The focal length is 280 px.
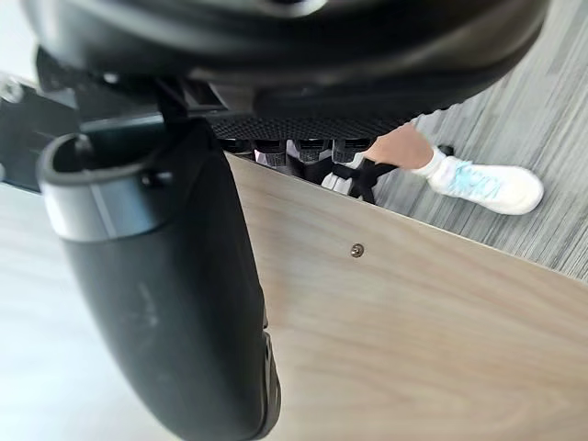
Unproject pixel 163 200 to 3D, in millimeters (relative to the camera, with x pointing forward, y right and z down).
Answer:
(51, -25, -4)

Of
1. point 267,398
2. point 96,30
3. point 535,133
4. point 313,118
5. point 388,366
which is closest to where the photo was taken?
point 96,30

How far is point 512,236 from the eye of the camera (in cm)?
75.8

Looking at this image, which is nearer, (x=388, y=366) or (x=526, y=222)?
(x=388, y=366)

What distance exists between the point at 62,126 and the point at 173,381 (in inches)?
4.14

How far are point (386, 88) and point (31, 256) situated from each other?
162 millimetres

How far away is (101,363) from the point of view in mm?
144

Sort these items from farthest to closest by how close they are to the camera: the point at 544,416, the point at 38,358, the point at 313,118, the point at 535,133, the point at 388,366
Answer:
the point at 535,133 → the point at 544,416 → the point at 388,366 → the point at 38,358 → the point at 313,118

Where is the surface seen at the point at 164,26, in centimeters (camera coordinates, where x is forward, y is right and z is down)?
(4.2, -2.0, -3.0)

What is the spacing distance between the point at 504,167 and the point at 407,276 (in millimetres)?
730

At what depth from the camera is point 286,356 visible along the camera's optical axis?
0.169m

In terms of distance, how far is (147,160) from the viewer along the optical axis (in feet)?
0.161

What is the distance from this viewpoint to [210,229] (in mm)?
60

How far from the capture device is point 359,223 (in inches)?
6.39

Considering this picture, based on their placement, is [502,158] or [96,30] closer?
[96,30]

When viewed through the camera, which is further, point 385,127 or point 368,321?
point 368,321

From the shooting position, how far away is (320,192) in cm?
15.1

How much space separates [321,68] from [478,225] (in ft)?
2.992

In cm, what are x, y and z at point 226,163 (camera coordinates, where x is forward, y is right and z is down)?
(7.0, -1.8, -1.5)

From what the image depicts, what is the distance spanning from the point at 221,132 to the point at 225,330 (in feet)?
0.168

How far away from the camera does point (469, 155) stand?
0.820 m

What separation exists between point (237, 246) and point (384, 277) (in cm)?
12.9

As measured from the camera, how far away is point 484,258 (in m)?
0.192
